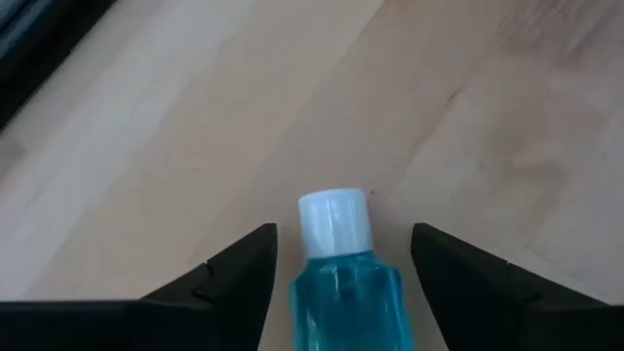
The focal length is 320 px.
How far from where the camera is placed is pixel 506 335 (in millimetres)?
62

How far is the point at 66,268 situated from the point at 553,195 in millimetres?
179

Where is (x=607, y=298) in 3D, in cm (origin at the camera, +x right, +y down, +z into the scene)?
(8.8, 3.6, 9.4)

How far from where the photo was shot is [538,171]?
0.105m

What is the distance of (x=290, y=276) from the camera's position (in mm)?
109

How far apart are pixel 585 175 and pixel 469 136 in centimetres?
3.8

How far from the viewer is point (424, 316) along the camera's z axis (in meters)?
0.101

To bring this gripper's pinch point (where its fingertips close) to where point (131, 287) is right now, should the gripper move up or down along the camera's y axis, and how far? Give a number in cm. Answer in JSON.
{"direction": "down", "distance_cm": 2.1}

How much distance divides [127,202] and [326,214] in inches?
3.26

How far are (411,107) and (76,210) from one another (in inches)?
5.46

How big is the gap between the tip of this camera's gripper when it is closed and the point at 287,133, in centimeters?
4.3

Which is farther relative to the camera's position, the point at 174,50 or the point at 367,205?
the point at 174,50

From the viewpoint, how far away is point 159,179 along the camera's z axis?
0.408 feet

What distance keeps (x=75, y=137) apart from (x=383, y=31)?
0.137 meters

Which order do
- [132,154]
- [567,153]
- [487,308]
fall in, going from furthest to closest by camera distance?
[132,154] > [567,153] > [487,308]

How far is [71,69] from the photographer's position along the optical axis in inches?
5.67

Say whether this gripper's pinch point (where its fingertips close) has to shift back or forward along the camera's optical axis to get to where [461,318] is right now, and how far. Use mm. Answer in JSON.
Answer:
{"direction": "back", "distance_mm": 32}

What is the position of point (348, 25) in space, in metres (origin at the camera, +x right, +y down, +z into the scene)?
(0.014, -0.062, 0.128)

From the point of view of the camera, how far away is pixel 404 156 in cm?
11.3

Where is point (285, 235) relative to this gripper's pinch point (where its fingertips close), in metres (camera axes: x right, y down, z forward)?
(-0.021, 0.001, 0.003)

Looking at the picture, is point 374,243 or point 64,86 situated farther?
point 64,86

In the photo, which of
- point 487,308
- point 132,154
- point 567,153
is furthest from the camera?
point 132,154

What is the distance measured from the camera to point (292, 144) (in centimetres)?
12.0

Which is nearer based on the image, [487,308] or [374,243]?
[487,308]

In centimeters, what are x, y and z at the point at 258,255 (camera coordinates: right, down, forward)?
(-1.4, 2.0, 8.2)

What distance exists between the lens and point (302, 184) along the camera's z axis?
11.5 cm
